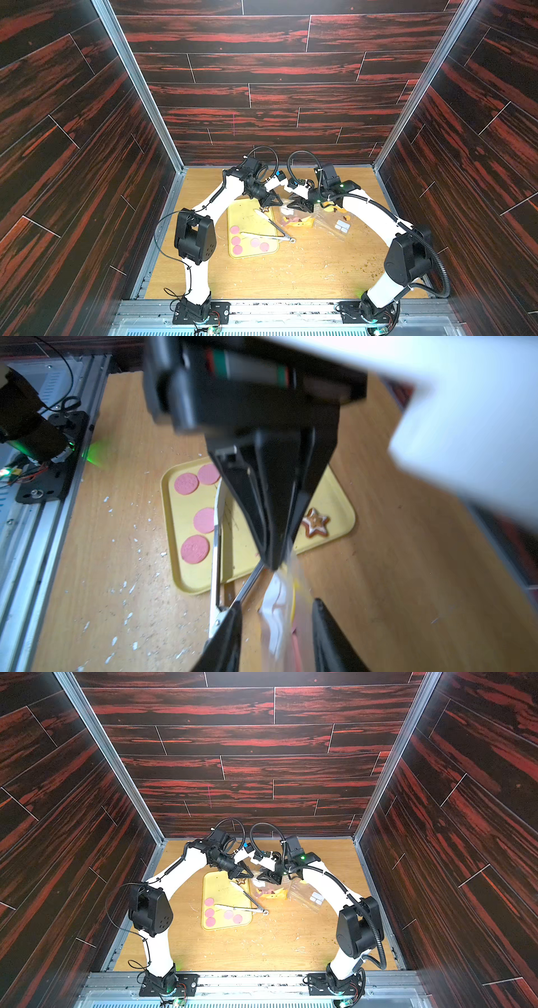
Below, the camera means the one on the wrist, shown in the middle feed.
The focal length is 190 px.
### How long is a straight line from the fingertips to the star-shaped iced biscuit at (315, 521)?
[1] 14.5 centimetres [2] 23.5 centimetres
[2]

### Could you tell me how far to the left or right the yellow tray at (335, 498) is from the fingers?
[1] right: 11.4 centimetres [2] left: 11.4 centimetres
[1]

### How far past the fingertips, in the pointing direction, is the yellow tray at (335, 498)?
[1] 36.0 centimetres [2] 72.7 centimetres [3] 25.4 centimetres [4] 51.2 centimetres
[3]

